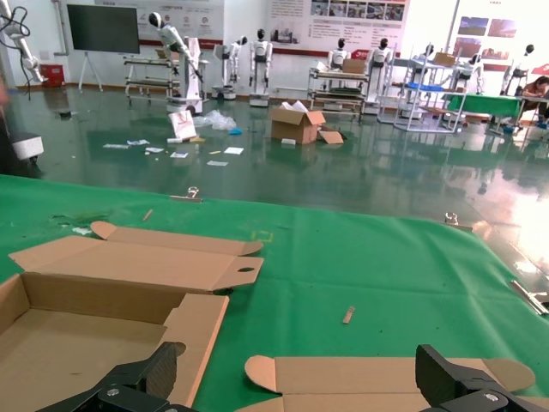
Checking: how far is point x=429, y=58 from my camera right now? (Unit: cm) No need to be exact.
It's about 475 cm away.
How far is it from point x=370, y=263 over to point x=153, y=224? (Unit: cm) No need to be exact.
Roughly 41 cm.
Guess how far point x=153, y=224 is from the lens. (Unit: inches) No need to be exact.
That's 26 in.
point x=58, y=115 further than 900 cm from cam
No
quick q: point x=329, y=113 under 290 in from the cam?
Yes
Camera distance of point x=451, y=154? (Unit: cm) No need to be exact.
Roughly 408 cm.
